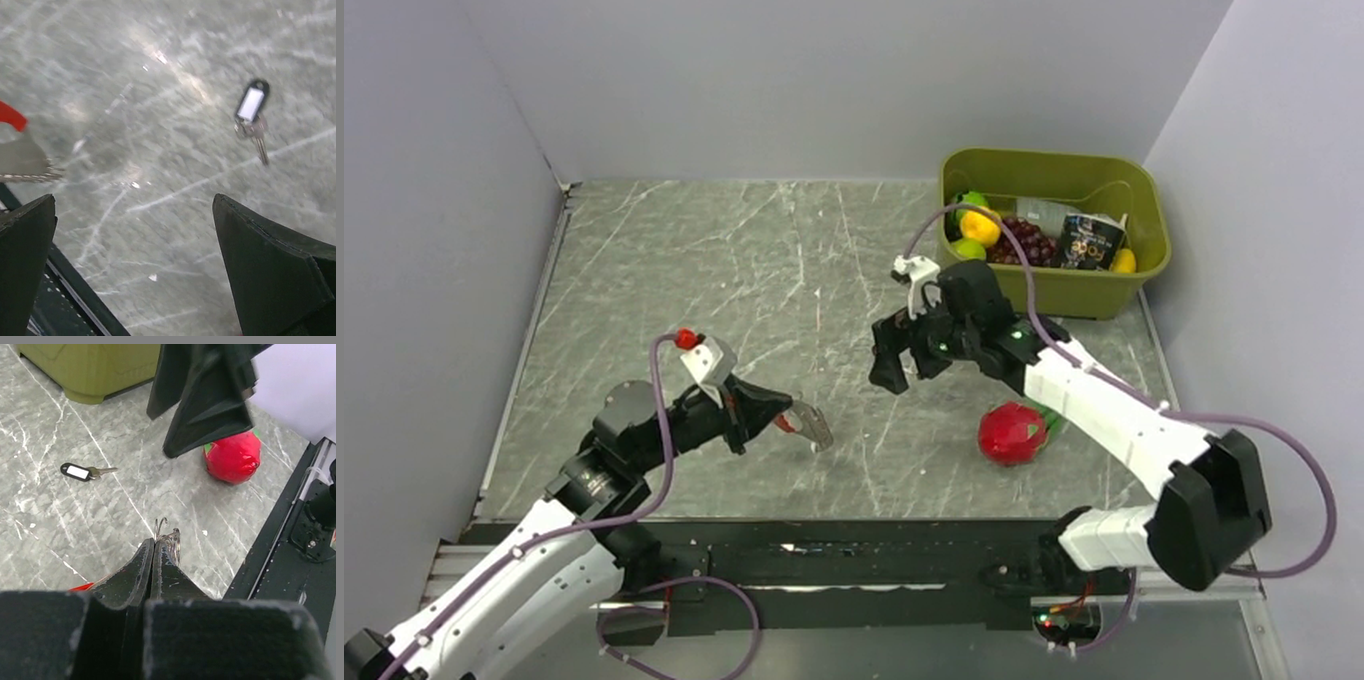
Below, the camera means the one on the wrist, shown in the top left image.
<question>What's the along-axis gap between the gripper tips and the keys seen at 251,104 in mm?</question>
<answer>140 millimeters</answer>
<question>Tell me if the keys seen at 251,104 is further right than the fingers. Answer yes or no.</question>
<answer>yes</answer>
